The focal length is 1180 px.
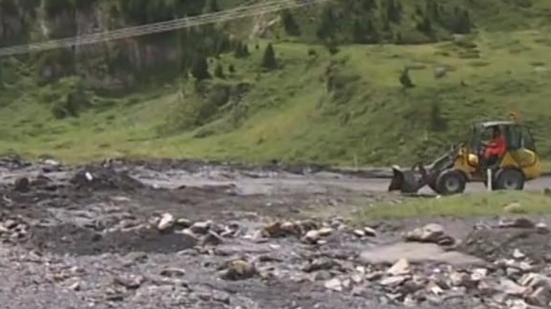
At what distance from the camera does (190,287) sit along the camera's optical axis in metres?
33.4

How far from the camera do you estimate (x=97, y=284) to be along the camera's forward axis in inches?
1353

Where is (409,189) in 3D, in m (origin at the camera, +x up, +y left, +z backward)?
(-1.69, -6.37, -56.05)

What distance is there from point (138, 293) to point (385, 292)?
22.4 ft

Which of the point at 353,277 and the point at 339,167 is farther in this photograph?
the point at 339,167

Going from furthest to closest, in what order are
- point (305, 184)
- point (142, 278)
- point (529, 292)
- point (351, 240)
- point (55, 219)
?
point (305, 184)
point (55, 219)
point (351, 240)
point (142, 278)
point (529, 292)

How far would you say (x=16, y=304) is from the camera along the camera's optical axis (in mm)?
32058

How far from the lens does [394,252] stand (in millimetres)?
38118

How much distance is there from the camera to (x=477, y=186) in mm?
60381

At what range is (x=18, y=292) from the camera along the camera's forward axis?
33823 millimetres

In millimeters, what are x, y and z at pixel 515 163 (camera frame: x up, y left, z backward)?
(-439, -11412, -55566)

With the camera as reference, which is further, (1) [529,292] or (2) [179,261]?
(2) [179,261]

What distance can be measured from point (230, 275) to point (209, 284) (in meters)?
0.86

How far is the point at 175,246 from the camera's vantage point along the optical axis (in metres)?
41.4

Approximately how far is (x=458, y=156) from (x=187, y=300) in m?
27.3

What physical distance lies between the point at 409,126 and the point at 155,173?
17399 millimetres

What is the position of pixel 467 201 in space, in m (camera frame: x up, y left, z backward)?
(-1.88, -7.74, -47.30)

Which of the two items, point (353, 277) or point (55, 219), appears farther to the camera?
point (55, 219)

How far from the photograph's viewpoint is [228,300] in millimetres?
31486

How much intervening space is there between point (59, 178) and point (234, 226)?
21889 mm

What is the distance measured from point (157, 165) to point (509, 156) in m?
29.6

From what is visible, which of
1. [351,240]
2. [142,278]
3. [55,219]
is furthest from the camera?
[55,219]

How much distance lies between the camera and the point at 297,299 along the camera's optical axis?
103 ft
